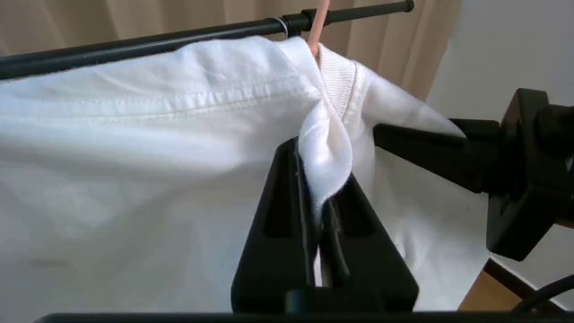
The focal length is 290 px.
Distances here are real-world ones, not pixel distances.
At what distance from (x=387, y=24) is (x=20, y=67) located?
93.8 centimetres

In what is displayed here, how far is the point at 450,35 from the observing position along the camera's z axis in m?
1.213

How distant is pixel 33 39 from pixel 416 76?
1223 mm

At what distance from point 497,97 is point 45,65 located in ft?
4.335

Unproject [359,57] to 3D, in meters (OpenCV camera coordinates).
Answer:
(0.234, -0.327, 0.915)

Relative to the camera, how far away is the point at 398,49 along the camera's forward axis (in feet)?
3.382

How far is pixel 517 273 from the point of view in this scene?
1.218 metres

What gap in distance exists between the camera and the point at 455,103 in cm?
123.4

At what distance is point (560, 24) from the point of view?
869 millimetres

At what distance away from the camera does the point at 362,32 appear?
861mm

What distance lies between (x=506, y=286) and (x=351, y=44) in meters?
1.253

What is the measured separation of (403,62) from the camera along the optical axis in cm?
109.0

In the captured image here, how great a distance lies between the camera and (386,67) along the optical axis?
3.408 ft

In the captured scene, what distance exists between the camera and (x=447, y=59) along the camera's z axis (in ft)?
3.977

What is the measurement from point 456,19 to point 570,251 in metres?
0.950

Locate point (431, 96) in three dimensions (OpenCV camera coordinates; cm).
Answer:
(67.1, -29.9, 132.4)

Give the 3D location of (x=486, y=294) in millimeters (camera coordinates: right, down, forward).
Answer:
(880, 579, 1258)
